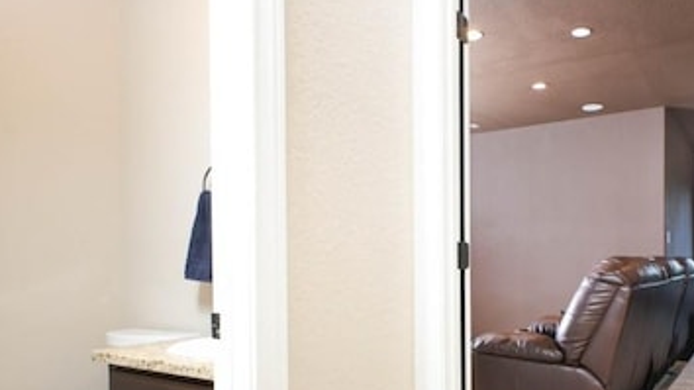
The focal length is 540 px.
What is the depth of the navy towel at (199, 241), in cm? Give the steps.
Edges: (201, 190), (201, 282)
Real size ≈ 37.1 cm
Size in the image = 282 − 190 = 92 px
Depth = focal length × real size ÷ size in the image = 540 × 37.1 ÷ 92 = 217.8 cm
